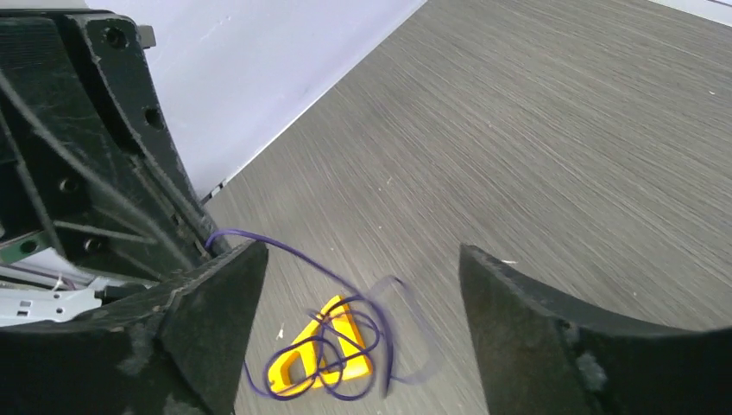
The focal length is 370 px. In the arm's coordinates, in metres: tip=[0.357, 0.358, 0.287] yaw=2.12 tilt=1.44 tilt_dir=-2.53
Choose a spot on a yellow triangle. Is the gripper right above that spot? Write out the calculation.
Yellow triangle: at (356, 369)
Where the gripper would land: (491, 356)
Error right in the image ≈ -0.142 m
Error up in the image ≈ -0.004 m
Image right, in the arm's axes = (cos(yaw), sin(yaw)) = (cos(2.12), sin(2.12)) = (-0.522, 0.853)
Image up, in the arm's axes = (-sin(yaw), cos(yaw)) = (-0.853, -0.522)
Move = error right × image right + error up × image up = -0.142 × (-0.522, 0.853) + (-0.004) × (-0.853, -0.522) = (0.078, -0.119) m
Target = tip + move = (0.357, 0.358) + (0.078, -0.119) = (0.435, 0.239) m
Distance to move = √(0.078² + (-0.119)²) = 0.142 m
Lined up (within 0.02 m)? 0.142 ≥ 0.02, so no
